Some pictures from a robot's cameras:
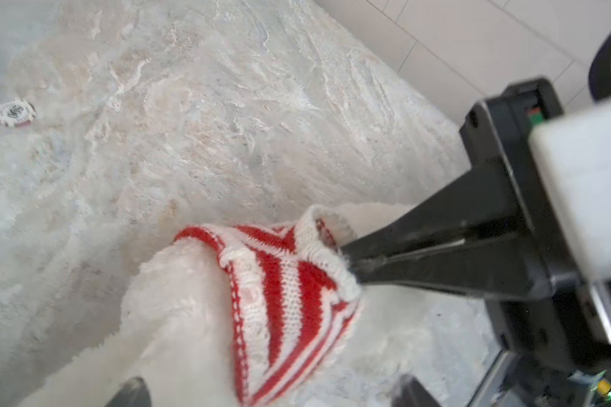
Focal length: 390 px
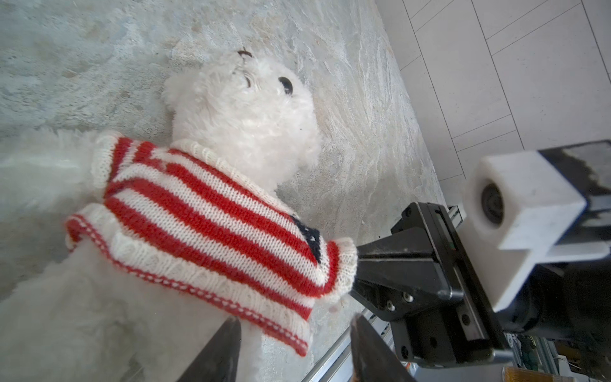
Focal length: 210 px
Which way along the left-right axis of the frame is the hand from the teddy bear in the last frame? right
